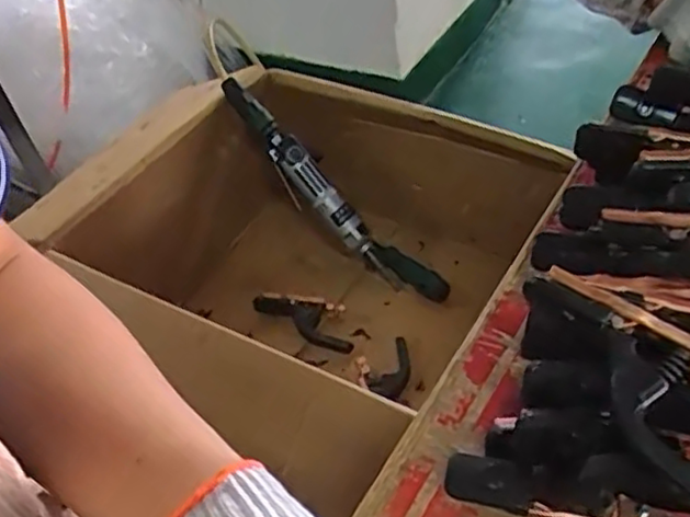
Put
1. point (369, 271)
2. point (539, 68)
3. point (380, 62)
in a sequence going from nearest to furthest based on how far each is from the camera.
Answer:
point (369, 271), point (380, 62), point (539, 68)

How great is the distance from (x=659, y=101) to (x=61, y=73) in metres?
1.27

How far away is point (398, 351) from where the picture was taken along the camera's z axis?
0.77 metres

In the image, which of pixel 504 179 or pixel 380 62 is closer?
pixel 504 179

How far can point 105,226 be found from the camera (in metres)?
0.72

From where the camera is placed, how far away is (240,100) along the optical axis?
80.8cm

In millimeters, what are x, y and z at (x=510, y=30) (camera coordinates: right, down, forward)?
(494, -682, 2154)

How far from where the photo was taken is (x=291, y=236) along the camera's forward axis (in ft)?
3.02

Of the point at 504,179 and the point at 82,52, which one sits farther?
the point at 82,52

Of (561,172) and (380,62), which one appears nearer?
(561,172)

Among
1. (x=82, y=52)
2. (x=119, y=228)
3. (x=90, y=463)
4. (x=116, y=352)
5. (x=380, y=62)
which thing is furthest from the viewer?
(x=380, y=62)

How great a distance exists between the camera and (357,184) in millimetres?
899

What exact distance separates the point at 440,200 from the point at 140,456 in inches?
24.19

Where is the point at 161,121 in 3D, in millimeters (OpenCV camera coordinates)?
(-224, -169, 901)

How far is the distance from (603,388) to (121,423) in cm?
21.8

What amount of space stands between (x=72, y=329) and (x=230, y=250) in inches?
22.85

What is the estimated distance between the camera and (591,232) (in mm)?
383

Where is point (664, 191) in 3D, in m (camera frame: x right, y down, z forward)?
(0.167, -0.035, 0.374)

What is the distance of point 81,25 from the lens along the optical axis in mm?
1440

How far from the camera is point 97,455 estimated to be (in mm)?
291

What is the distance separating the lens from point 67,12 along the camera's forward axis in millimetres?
1415

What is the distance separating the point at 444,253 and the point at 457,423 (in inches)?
19.99

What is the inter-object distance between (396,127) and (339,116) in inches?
2.89
